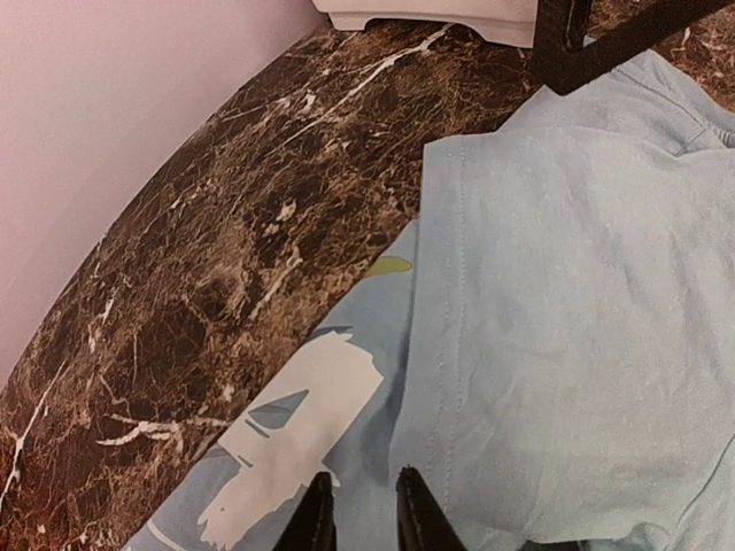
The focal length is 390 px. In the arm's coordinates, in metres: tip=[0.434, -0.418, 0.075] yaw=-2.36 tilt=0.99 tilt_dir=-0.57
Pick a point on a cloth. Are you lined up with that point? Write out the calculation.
Cloth: pixel (532, 352)
Spot straight below the gripper: (411, 485)
Error right in the picture ≈ 0.051 m
Error up in the picture ≈ 0.043 m
Picture right, in the arm's axes = (cos(yaw), sin(yaw)) = (cos(-2.36), sin(-2.36)) = (-0.710, -0.704)
Picture up, in the arm's axes = (-sin(yaw), cos(yaw)) = (0.704, -0.710)
Move = error right × picture right + error up × picture up = 0.051 × (-0.710, -0.704) + 0.043 × (0.704, -0.710) = (-0.006, -0.066) m
Goal = tip + move = (0.434, -0.418) + (-0.006, -0.066) = (0.428, -0.484) m
Length of the move = √((-0.006)² + (-0.066)²) = 0.066 m
Lined up (within 0.02 m)? 0.066 ≥ 0.02, so no
